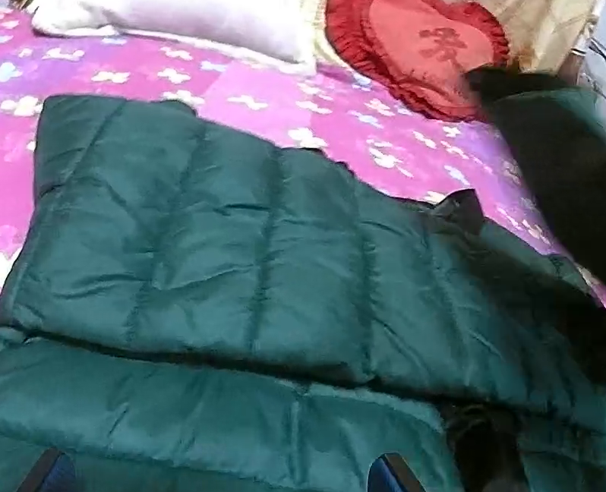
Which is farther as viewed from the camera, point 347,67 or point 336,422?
point 347,67

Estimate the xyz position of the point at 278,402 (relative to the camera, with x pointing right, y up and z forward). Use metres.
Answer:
(-0.009, -0.060, 0.173)

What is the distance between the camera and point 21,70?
403 mm

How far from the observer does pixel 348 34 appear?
0.880 m

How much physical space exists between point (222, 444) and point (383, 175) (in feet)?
1.188

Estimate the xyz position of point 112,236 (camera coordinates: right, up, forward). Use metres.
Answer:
(-0.078, 0.006, 0.183)

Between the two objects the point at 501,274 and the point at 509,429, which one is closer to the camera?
the point at 509,429

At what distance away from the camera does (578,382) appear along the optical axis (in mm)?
245

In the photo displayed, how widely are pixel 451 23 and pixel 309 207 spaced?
2.920 ft

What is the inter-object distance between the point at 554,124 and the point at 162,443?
0.218 meters

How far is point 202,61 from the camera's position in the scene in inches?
22.18

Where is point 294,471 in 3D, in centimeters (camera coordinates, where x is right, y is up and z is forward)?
(-0.1, -7.9, 15.2)

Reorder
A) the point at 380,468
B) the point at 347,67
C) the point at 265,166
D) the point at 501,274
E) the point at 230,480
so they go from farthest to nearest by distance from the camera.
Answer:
1. the point at 347,67
2. the point at 501,274
3. the point at 265,166
4. the point at 230,480
5. the point at 380,468

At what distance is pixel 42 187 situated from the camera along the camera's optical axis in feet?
0.631

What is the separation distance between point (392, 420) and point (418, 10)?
36.85 inches

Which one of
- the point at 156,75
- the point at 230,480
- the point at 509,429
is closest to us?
the point at 230,480

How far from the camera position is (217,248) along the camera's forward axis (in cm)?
19.8

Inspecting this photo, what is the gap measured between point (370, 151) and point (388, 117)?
17.1 cm

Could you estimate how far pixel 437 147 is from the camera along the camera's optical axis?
62.2 cm

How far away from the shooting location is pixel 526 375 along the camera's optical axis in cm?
21.9

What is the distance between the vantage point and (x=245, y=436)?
0.509 ft

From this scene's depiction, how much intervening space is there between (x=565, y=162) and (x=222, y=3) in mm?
581

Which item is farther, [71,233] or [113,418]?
[71,233]
